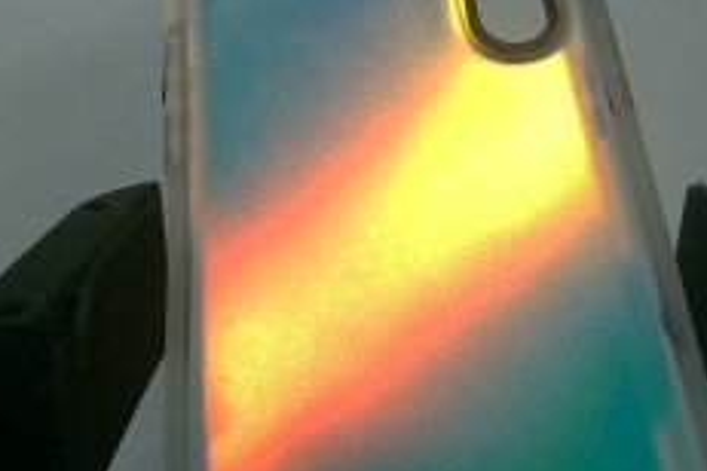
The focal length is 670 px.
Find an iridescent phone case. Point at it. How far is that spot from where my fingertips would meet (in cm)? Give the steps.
Where the fingertips would meet: pixel (411, 226), depth ≈ 11.2 cm
Iridescent phone case: pixel (445, 420), depth ≈ 8.0 cm
Forward = object depth - fingertip depth = 8.0 - 11.2 = -3.2 cm
Right of the fingertips ≈ 0.1 cm
Down from the fingertips ≈ 2.3 cm
Straight-line distance = sqrt(forward^2 + right^2 + down^2) = sqrt((-3.2)^2 + 0.1^2 + 2.3^2) = 3.9 cm
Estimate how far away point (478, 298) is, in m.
0.085
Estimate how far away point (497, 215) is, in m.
0.089
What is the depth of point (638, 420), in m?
0.080
